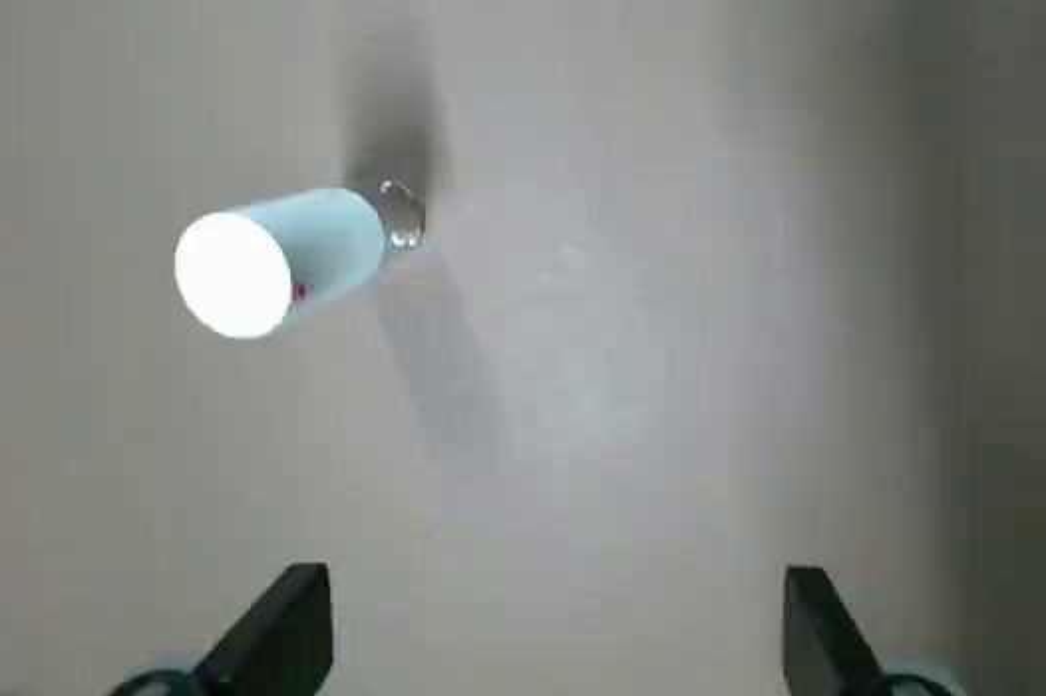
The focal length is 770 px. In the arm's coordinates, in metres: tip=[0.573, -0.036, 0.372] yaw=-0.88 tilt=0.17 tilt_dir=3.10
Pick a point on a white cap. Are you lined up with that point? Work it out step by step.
White cap: pixel (231, 265)
Spot straight below the gripper: (664, 263)
Error right in the picture ≈ -0.196 m
Error up in the picture ≈ 0.027 m
Picture right, in the arm's axes = (cos(yaw), sin(yaw)) = (cos(-0.88), sin(-0.88)) = (0.637, -0.771)
Picture up, in the arm's axes = (-sin(yaw), cos(yaw)) = (0.771, 0.637)
Move = error right × picture right + error up × picture up = -0.196 × (0.637, -0.771) + 0.027 × (0.771, 0.637) = (-0.104, 0.168) m
New position = tip + move = (0.573, -0.036) + (-0.104, 0.168) = (0.469, 0.132) m
Length of the move = √((-0.104)² + 0.168²) = 0.198 m
Lined up (within 0.02 m)? 0.198 ≥ 0.02, so no
